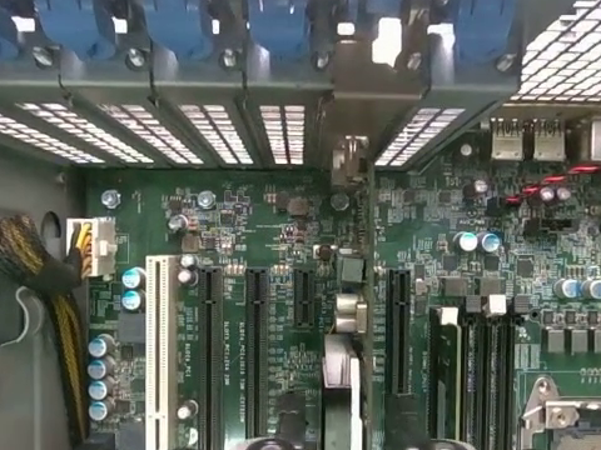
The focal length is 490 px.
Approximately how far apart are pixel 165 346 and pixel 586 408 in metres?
0.184

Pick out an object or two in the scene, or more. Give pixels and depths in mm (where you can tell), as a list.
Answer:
- motherboard [266,241]: 218 mm
- gpu [342,436]

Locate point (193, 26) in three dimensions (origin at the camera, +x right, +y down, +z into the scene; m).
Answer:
(-0.021, -0.039, 0.100)

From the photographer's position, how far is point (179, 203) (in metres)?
0.219

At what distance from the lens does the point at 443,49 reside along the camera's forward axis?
0.366 ft

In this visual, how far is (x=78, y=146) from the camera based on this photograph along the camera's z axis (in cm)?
17.5

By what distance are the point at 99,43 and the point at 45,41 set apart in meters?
0.016

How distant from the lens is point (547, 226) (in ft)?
0.675

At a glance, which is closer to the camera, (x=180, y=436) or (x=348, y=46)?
(x=348, y=46)

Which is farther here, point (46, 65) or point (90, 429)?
point (90, 429)

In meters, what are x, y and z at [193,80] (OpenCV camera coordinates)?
(-0.024, -0.032, 0.113)

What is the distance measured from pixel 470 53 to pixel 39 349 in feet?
0.595

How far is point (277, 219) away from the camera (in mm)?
219

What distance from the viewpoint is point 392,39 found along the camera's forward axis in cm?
11.2

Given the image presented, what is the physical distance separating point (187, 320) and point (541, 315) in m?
0.158

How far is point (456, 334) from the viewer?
18.5cm

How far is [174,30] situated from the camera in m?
0.101

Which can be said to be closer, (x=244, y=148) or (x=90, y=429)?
(x=244, y=148)
